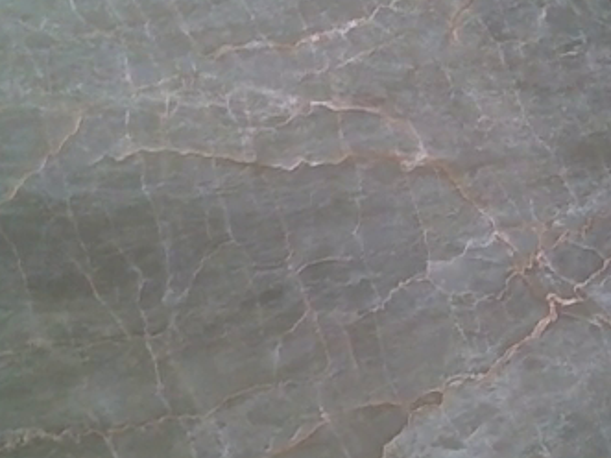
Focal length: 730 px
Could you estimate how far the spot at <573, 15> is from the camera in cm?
28.7 cm
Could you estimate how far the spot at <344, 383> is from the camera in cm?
20.9 cm
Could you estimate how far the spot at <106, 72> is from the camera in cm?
22.5 cm
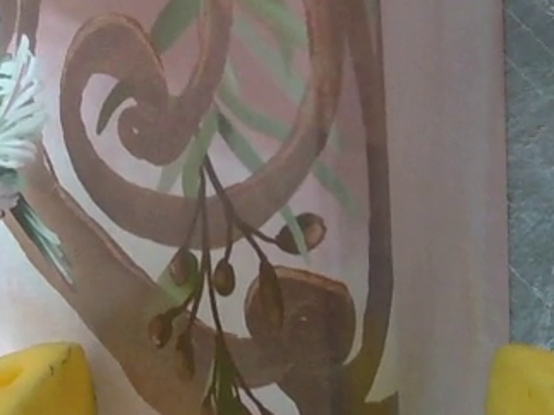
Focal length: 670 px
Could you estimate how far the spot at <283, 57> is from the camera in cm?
6.9 cm
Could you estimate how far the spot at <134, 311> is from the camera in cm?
8.8 cm
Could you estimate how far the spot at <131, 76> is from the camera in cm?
7.9 cm
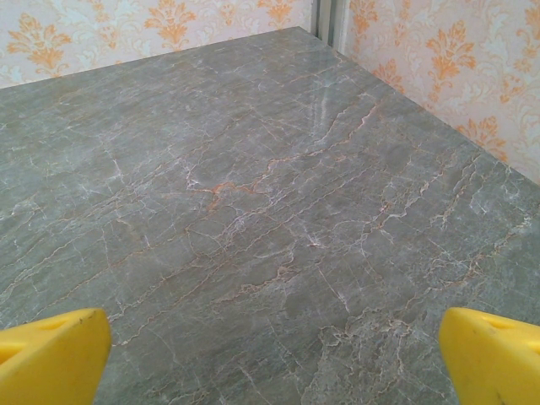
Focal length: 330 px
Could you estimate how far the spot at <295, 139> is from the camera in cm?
27.9 cm
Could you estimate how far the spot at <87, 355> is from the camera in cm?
8.4 cm
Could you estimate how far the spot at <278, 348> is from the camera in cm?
16.2 cm
